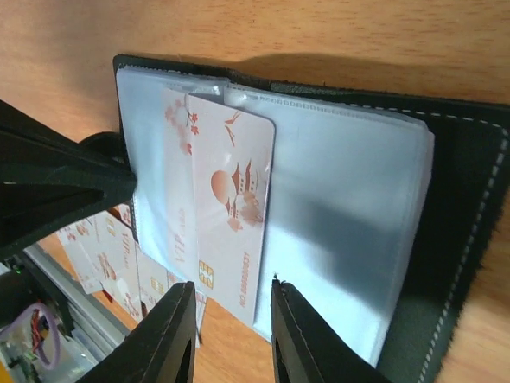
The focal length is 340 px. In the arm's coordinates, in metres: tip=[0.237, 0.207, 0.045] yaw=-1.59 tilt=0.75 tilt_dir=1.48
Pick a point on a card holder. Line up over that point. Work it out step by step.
Card holder: pixel (468, 184)
Spot straight below the gripper: (282, 262)
Gap right in the picture ≈ 0.042 m
Gap up in the picture ≈ 0.039 m
Picture right, in the arm's axes = (cos(yaw), sin(yaw)) = (cos(-1.59), sin(-1.59)) = (-0.019, -1.000)
Picture up, in the arm's axes = (-sin(yaw), cos(yaw)) = (1.000, -0.019)
Move = gap right · picture right + gap up · picture up = 0.042 · (-0.019, -1.000) + 0.039 · (1.000, -0.019) = (0.038, -0.043) m
Goal = tip + move = (0.237, 0.207) + (0.038, -0.043) = (0.275, 0.164) m
Length of the move = √(0.038² + (-0.043)²) = 0.057 m
Already lined up (within 0.02 m)? 0.057 ≥ 0.02, so no
